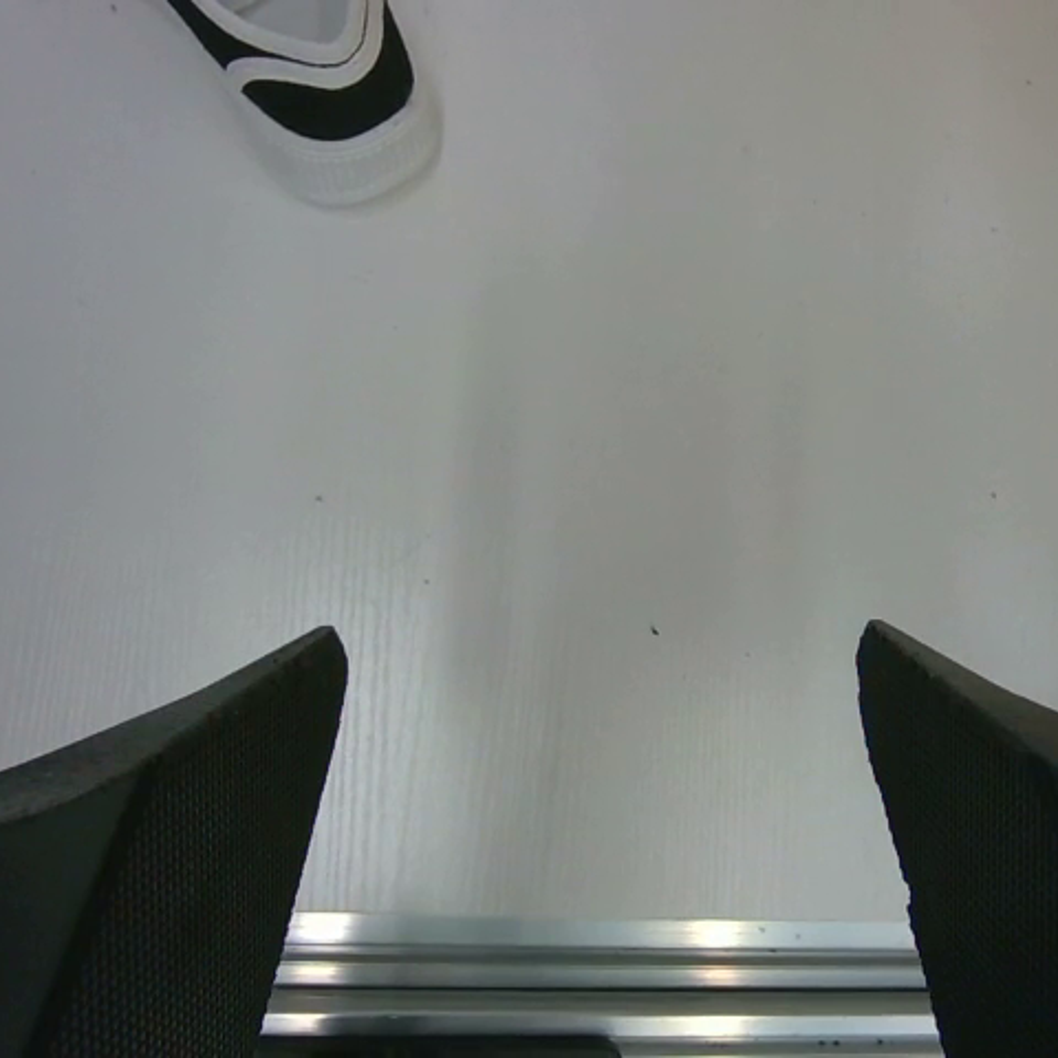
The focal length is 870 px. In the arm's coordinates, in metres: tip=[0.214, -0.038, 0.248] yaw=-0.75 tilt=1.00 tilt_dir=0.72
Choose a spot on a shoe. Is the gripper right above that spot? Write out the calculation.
Shoe: pixel (318, 76)
Going straight down, the gripper lands at: (514, 637)
Error right in the picture ≈ -0.079 m
Error up in the picture ≈ 0.209 m
Picture right, in the arm's axes = (cos(yaw), sin(yaw)) = (cos(-0.75), sin(-0.75)) = (0.732, -0.682)
Picture up, in the arm's axes = (-sin(yaw), cos(yaw)) = (0.682, 0.732)
Move = error right · picture right + error up · picture up = -0.079 · (0.732, -0.682) + 0.209 · (0.682, 0.732) = (0.085, 0.207) m
Goal = tip + move = (0.214, -0.038) + (0.085, 0.207) = (0.299, 0.169) m
Distance to move = √(0.085² + 0.207²) = 0.224 m
Lined up (within 0.02 m)? 0.224 ≥ 0.02, so no
